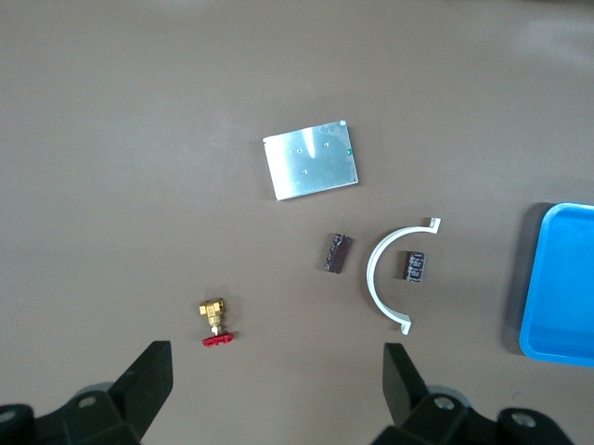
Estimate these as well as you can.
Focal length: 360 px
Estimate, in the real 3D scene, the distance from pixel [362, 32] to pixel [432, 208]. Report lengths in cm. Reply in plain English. Around 30.6 cm.
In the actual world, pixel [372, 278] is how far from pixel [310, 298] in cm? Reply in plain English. ~11.2 cm
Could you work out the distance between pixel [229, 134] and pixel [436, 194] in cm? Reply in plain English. ~35.7 cm
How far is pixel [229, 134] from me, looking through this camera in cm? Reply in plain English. It's roughly 59.3 cm from the lens.
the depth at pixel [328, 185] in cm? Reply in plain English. Approximately 56.2 cm.
